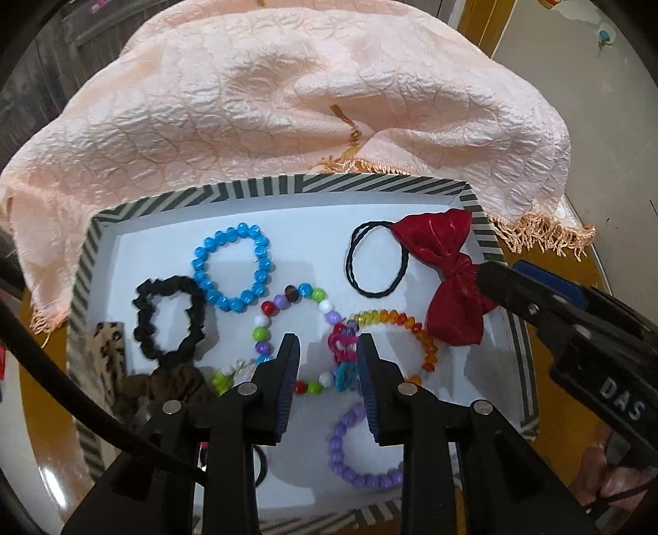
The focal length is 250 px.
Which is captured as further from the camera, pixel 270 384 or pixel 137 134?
pixel 137 134

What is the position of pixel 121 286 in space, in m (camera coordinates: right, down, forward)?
(-0.168, 0.008, 0.154)

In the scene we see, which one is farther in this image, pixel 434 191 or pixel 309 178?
pixel 434 191

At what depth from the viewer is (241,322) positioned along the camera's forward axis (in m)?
0.16

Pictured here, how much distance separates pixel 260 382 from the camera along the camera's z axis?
0.274 feet

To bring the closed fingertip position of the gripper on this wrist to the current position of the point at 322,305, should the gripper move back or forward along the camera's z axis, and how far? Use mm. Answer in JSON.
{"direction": "forward", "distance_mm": 34}

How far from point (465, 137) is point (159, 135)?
0.25 metres

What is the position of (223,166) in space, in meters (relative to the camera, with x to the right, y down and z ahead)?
(-0.097, -0.099, 0.200)

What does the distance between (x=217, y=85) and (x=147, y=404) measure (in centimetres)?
21.8

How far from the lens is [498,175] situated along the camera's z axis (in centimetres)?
20.2

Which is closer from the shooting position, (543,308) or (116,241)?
(543,308)

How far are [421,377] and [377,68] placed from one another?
24.0cm

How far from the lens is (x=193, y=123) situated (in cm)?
13.8

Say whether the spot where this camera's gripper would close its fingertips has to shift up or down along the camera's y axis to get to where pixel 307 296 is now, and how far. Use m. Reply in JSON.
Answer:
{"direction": "up", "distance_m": 0.022}

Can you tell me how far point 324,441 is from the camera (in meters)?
0.14

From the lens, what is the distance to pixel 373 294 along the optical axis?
0.571ft

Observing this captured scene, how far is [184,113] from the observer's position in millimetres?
128

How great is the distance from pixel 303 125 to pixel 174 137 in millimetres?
105

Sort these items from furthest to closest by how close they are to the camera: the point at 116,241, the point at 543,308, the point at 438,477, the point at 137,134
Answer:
the point at 116,241, the point at 137,134, the point at 543,308, the point at 438,477

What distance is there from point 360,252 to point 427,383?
109 mm

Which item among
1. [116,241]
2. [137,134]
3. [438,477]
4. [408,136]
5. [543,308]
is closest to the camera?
[438,477]

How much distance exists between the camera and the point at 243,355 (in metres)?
0.15

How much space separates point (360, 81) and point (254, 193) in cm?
12.6

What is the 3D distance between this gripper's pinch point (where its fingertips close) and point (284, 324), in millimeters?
43

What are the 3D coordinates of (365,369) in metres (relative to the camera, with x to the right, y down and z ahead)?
(0.015, 0.038, 0.098)

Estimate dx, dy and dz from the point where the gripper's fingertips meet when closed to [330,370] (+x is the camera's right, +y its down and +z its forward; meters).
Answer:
(0.001, 0.026, 0.024)

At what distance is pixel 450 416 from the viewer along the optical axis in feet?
0.22
